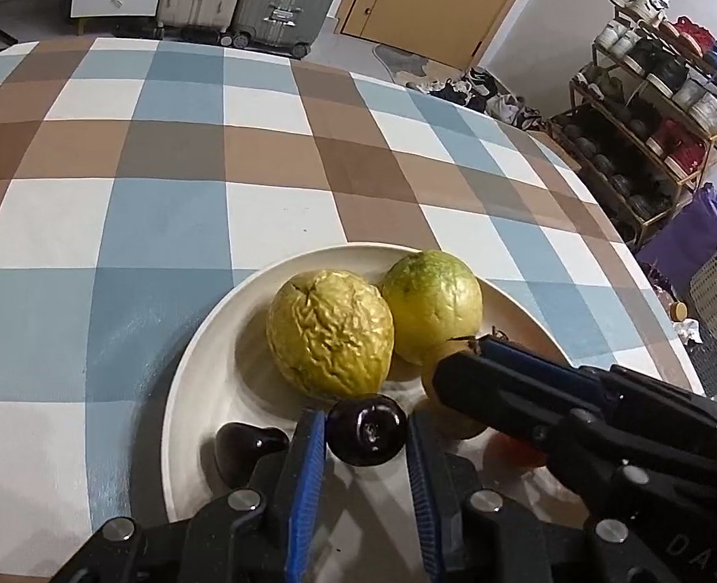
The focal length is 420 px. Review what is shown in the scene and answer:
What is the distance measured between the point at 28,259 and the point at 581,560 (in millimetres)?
288

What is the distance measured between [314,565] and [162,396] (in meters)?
0.110

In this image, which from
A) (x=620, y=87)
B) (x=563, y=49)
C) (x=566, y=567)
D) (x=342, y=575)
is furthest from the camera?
(x=563, y=49)

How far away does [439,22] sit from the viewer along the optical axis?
276.9 centimetres

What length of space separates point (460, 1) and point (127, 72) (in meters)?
3.232

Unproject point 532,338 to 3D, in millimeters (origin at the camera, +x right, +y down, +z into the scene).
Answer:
(121, 32, 272)

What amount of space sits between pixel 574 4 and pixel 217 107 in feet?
10.792

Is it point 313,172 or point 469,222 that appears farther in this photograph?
point 469,222

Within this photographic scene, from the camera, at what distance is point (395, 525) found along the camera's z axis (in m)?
0.187

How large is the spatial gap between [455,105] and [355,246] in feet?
1.498

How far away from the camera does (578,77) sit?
75.38 inches

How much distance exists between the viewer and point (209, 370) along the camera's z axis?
0.183 metres

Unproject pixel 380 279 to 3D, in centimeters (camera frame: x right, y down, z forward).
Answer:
(1.4, -0.7, 25.9)

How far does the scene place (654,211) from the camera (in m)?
1.665

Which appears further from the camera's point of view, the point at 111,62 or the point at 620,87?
the point at 620,87

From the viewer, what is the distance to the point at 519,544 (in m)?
0.061

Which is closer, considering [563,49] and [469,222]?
[469,222]

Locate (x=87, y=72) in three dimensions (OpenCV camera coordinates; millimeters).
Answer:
(-285, -235, 327)

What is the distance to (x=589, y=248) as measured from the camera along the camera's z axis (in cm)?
48.2

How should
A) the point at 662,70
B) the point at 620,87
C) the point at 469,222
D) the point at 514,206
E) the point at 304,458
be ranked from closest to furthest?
the point at 304,458
the point at 469,222
the point at 514,206
the point at 662,70
the point at 620,87

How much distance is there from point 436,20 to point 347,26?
2.336 ft

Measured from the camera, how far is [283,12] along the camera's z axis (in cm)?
163.5

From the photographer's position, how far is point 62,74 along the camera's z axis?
12.29 inches
